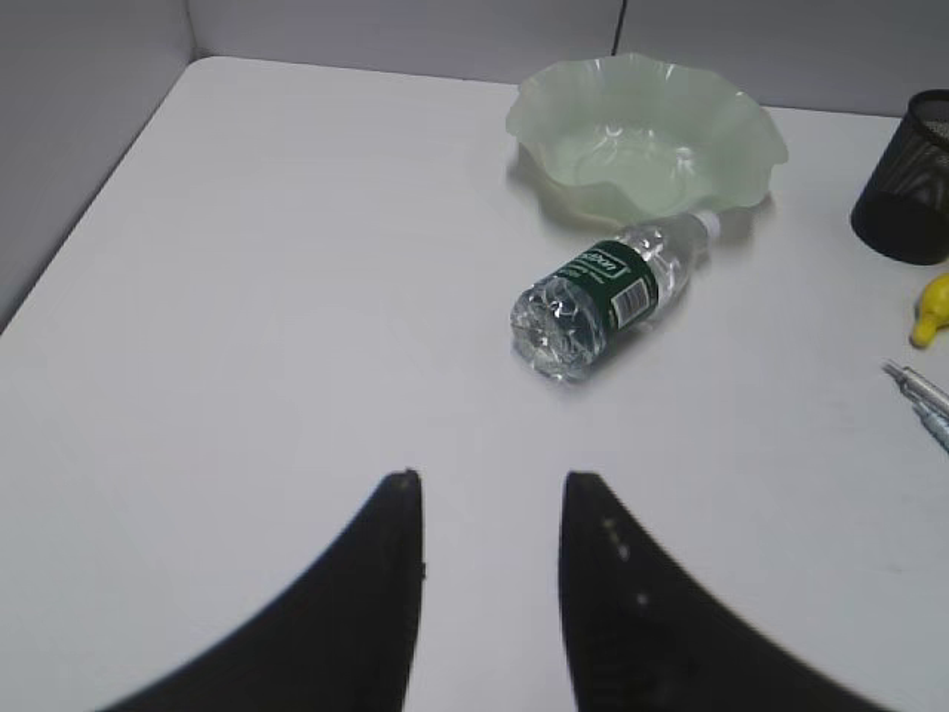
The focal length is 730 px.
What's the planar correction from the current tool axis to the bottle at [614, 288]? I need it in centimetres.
To center the bottle at [614, 288] on the tool axis, the gripper moves 8.0 centimetres to the right and 6.3 centimetres down.
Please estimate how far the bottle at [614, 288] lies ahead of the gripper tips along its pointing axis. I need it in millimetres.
Around 319 millimetres to go.
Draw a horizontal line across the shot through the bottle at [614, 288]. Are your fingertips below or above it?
In the shot, the fingertips are below the bottle at [614, 288].
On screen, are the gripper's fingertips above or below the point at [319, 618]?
In the frame, the gripper's fingertips are above the point at [319, 618].
